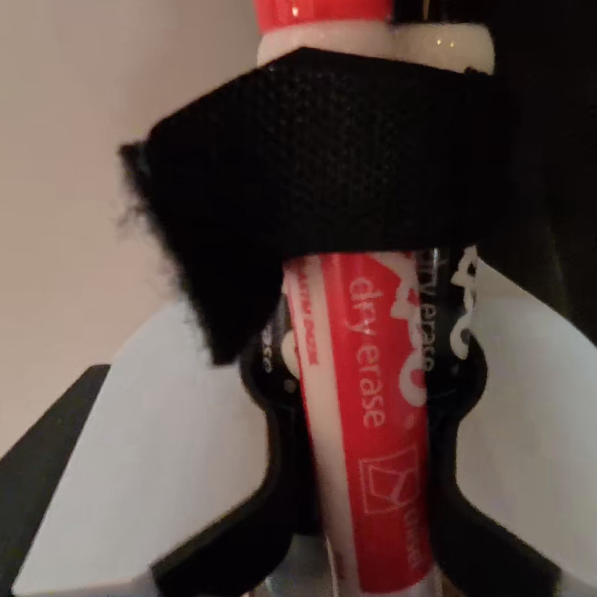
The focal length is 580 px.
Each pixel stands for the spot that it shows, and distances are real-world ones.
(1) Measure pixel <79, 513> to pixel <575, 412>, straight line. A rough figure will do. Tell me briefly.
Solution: Approximately 7 centimeters.
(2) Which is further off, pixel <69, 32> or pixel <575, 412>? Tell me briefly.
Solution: Pixel <69, 32>, I'd say.
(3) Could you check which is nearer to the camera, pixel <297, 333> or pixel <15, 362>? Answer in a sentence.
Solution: That's pixel <297, 333>.
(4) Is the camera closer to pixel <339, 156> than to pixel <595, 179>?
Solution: yes
